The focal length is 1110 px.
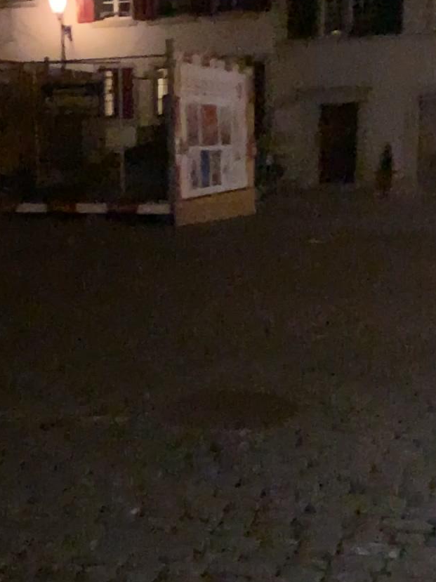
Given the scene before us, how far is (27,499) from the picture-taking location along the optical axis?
4282mm

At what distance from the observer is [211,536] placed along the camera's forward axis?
3917mm

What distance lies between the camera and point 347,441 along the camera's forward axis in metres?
5.01

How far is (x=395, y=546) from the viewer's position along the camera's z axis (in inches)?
150
